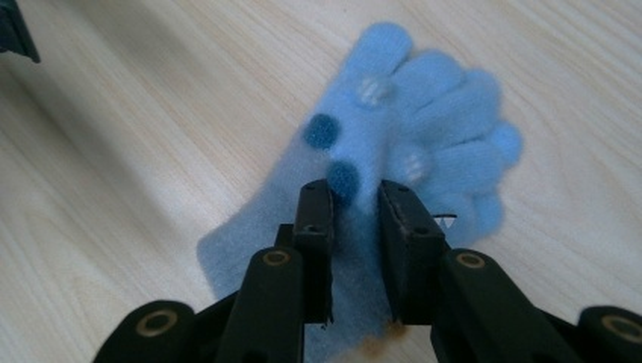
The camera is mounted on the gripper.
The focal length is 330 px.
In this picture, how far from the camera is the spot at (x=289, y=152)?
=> About 138 millimetres
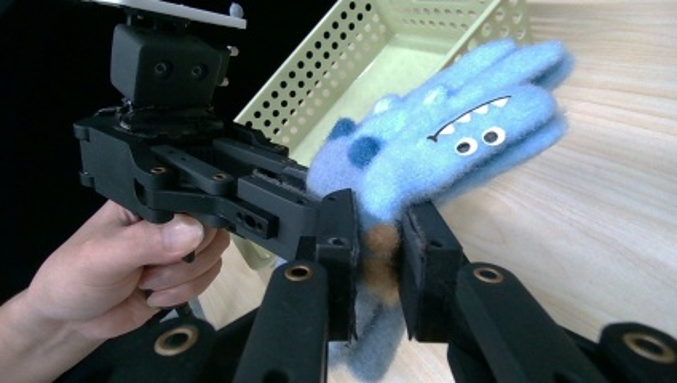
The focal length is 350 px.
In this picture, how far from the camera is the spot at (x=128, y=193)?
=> About 146 millimetres
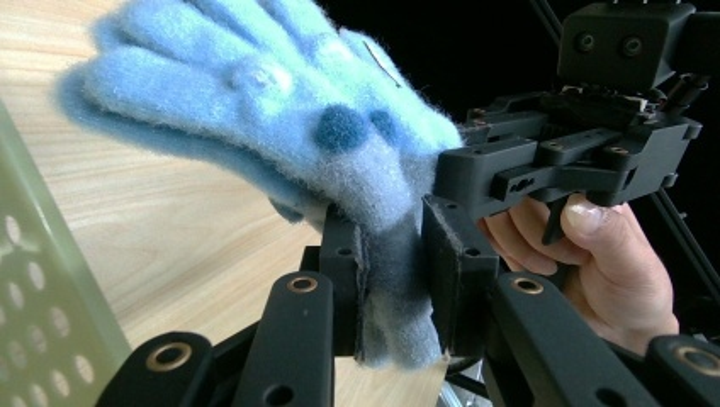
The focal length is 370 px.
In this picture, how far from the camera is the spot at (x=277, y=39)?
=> About 92 millimetres
